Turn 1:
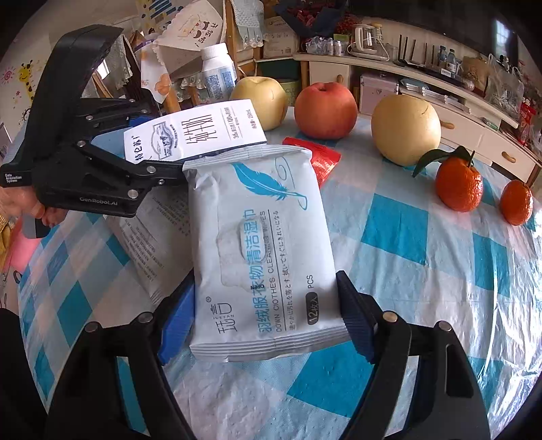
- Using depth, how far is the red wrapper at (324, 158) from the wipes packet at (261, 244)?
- About 0.099 meters apart.
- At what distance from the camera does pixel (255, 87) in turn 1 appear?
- It's 0.216 meters away.
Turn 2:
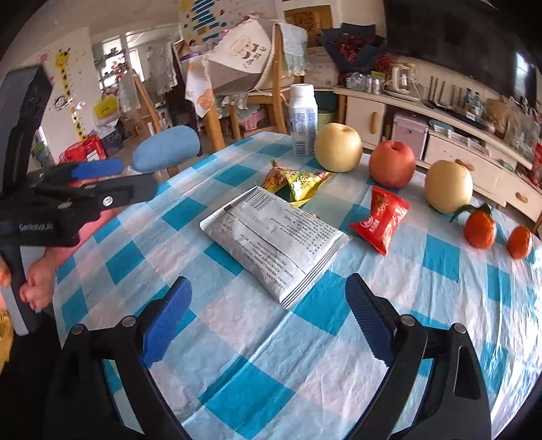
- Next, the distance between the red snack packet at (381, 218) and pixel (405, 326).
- It comes to 0.164 meters.
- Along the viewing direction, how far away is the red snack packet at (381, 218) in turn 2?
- Around 0.204 meters.
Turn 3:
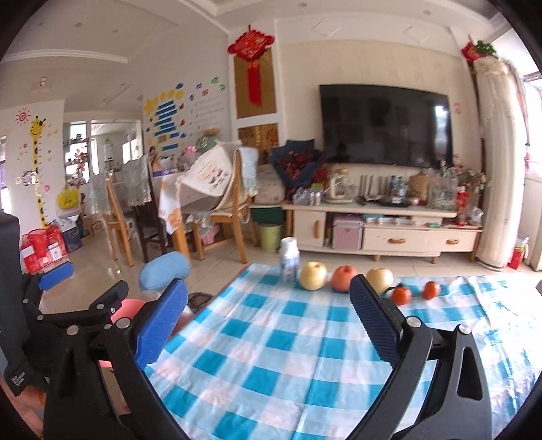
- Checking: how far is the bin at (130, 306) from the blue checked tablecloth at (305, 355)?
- Straight line: 0.452 meters.
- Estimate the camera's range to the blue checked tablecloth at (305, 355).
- About 0.344 meters from the camera.
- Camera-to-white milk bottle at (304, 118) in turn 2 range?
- I'd estimate 0.320 meters.
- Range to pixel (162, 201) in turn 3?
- Close to 1.315 meters.
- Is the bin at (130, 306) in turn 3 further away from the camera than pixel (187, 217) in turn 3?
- nope
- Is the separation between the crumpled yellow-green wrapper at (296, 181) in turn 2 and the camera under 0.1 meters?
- nope
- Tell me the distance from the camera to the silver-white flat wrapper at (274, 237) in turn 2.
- Depth: 0.206 meters.
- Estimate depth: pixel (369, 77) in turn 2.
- About 0.903 meters.
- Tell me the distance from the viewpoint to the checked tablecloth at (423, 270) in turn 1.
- It's 0.115 meters away.
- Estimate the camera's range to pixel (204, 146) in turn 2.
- 1.537 meters.
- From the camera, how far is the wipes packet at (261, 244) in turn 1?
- The depth is 0.107 meters.
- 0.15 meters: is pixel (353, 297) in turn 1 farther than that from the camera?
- nope
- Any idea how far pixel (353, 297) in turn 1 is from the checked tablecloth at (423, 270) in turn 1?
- ~0.080 meters
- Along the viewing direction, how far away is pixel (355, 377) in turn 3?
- Depth: 0.271 meters.
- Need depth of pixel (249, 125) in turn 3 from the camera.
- Maybe 1.824 meters.
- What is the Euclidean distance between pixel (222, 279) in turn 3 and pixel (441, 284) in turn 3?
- Looks like 1.363 meters.
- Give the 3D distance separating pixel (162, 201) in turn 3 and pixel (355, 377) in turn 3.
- Estimated: 1.436 meters.
